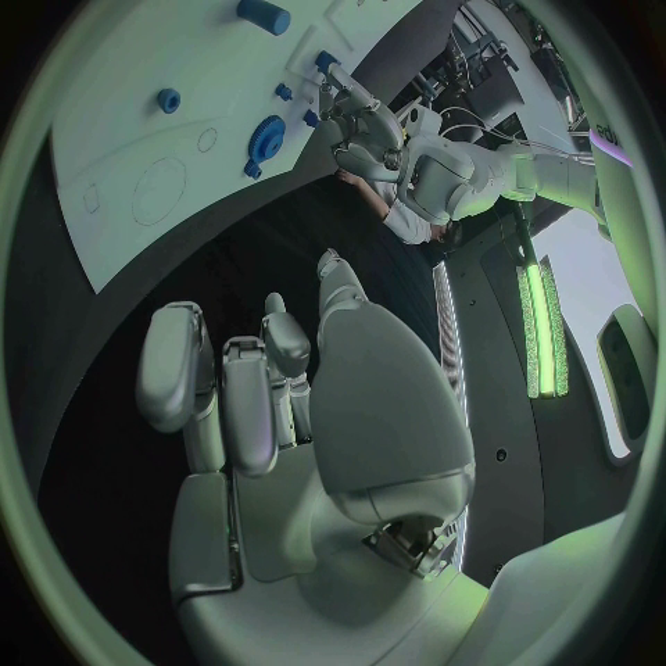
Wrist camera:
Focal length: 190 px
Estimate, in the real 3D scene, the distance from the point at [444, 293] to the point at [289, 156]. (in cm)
227 centimeters
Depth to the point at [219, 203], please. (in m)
0.24 meters
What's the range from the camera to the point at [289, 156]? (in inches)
12 inches
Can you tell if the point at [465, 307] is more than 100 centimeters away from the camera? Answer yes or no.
Yes
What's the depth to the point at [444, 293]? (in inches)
79 inches
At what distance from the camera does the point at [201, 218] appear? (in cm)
23 centimeters
